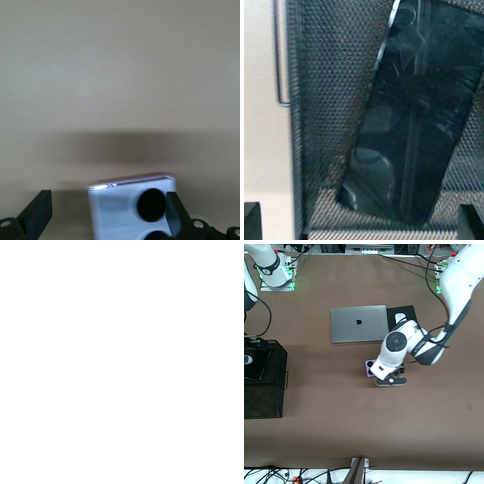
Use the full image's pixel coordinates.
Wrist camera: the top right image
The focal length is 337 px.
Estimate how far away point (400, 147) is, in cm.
22.6
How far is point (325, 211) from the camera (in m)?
0.263
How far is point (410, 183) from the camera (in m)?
0.233
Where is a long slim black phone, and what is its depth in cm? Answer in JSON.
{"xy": [419, 106], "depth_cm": 22.0}
